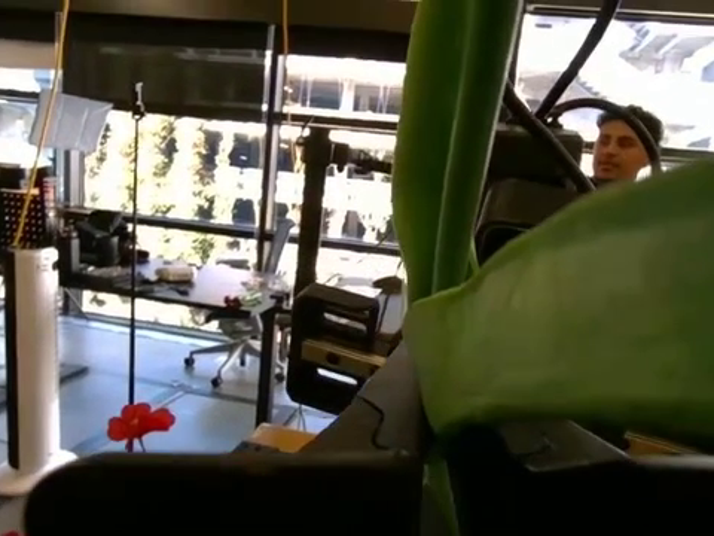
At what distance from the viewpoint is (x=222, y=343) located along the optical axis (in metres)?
3.289

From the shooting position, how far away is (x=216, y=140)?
3.448m

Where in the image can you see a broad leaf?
[653, 298]

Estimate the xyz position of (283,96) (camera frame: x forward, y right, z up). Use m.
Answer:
(3.264, -0.485, 1.146)

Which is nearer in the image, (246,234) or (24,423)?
(24,423)

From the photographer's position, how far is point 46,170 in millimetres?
1999

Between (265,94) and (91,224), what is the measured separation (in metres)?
1.457

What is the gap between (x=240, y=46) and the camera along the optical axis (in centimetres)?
324.9

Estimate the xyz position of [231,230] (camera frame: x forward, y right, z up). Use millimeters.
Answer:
(3508, -888, 269)

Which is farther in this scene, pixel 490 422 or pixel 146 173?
pixel 146 173

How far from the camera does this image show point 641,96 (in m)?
2.820

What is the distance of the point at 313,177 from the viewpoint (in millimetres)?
997

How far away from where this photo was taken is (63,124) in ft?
10.003

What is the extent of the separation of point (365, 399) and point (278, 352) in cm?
225.4

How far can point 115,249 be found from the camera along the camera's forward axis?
2314mm

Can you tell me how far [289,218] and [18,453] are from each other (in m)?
2.000

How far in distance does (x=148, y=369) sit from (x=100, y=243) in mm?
1044

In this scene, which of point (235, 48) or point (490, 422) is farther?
point (235, 48)
